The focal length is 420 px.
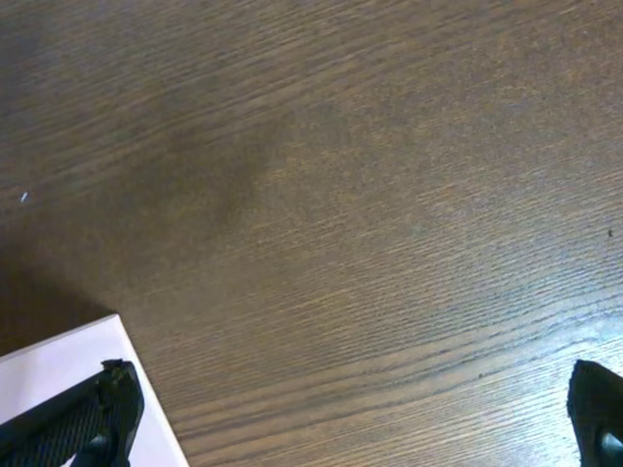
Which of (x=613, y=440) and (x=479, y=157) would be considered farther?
(x=479, y=157)

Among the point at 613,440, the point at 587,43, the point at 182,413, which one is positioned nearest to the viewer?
the point at 613,440

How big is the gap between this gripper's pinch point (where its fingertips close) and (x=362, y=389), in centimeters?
14.4

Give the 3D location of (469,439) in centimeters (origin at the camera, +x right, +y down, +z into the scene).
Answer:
(8.6, 11.2, 22.1)

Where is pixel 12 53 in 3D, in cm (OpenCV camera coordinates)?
(-16.5, -10.0, 24.5)

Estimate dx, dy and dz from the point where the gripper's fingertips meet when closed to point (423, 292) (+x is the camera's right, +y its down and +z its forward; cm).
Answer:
(5.3, -0.3, 12.7)

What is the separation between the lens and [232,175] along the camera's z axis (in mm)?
232

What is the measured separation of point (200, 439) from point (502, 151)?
0.228m

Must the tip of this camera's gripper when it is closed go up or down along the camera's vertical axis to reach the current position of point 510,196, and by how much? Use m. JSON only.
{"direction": "up", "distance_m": 0.054}

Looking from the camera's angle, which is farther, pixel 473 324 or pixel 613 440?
pixel 473 324

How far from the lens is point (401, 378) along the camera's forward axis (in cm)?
22.4

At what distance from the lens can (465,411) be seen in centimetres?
22.1

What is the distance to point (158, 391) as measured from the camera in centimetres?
24.2

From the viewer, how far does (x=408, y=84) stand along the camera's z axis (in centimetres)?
21.8

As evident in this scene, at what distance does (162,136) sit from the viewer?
236 mm

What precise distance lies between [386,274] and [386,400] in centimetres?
6.9

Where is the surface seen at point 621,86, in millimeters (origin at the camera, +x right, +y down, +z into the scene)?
(160, -76, 204)

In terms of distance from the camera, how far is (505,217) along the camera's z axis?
8.43 inches

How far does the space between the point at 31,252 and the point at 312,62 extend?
18.9 cm

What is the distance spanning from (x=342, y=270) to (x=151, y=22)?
0.170 metres

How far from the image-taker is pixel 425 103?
217 mm

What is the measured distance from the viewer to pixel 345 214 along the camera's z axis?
22.5cm

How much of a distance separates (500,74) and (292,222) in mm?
134

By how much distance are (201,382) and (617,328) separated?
0.226m

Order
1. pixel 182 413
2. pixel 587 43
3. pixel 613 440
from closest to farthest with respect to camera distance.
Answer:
pixel 613 440 < pixel 587 43 < pixel 182 413

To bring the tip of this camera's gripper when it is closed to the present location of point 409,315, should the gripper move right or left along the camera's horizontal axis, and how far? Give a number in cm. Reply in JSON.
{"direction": "right", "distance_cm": 4.6}

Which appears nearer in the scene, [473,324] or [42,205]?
[473,324]
